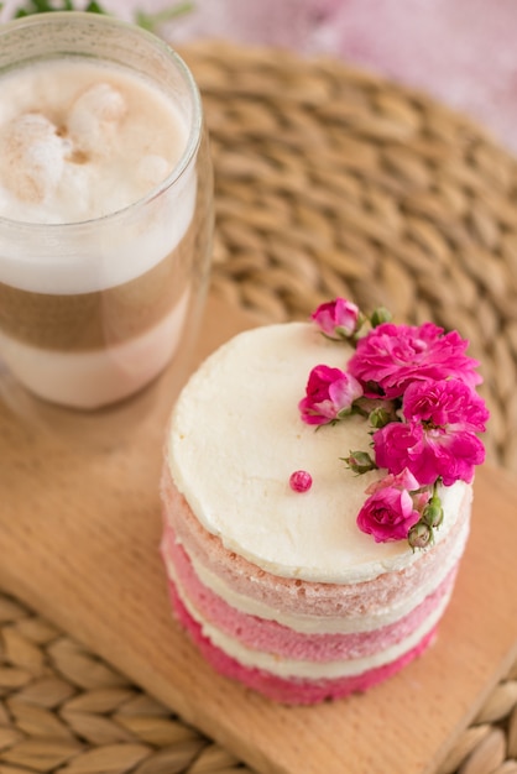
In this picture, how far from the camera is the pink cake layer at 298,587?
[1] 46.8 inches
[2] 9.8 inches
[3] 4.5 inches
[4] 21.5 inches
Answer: [4]
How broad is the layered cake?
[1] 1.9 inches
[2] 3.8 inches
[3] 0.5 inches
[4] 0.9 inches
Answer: [2]
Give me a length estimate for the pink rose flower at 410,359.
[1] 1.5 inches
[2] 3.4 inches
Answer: [1]
